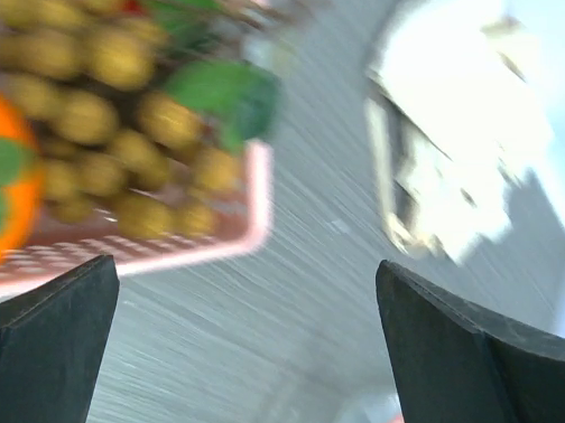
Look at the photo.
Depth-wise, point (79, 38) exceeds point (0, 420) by 12.0 cm.
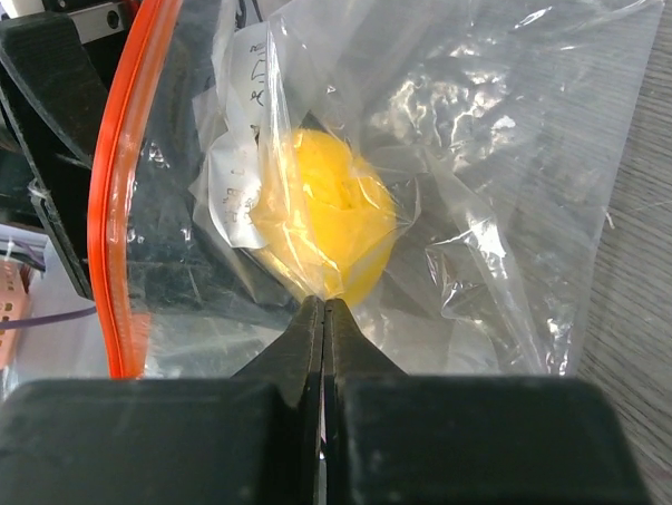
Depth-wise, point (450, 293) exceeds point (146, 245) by 6.5 cm.
